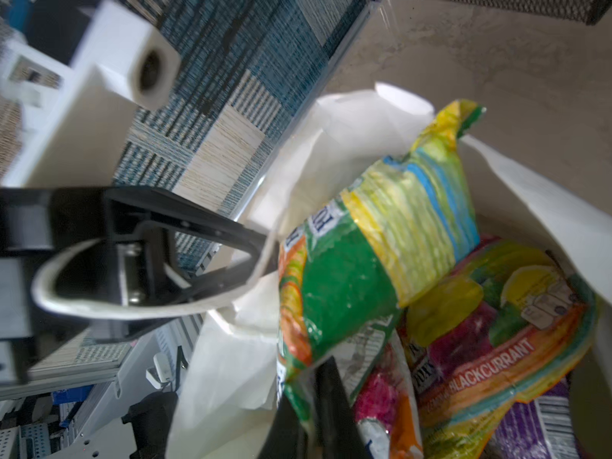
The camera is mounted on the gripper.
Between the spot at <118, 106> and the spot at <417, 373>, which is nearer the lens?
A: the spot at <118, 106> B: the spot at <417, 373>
A

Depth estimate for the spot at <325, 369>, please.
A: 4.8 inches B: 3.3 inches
B

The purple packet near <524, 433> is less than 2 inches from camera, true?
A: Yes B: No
B

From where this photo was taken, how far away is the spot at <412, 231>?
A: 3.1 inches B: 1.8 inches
A

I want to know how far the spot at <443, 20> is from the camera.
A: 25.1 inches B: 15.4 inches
B

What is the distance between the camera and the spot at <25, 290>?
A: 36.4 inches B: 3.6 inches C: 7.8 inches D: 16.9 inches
B

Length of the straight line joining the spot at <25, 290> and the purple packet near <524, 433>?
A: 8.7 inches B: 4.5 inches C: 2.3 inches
A

